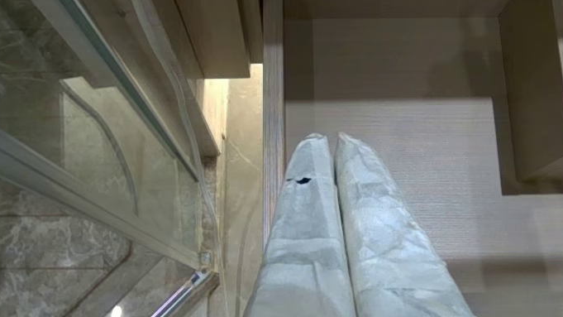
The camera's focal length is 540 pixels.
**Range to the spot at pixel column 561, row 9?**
Approx. 390 millimeters.

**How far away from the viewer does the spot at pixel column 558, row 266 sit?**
Approx. 434 millimeters.

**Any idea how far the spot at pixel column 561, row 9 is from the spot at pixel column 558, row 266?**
Approx. 203 millimeters.

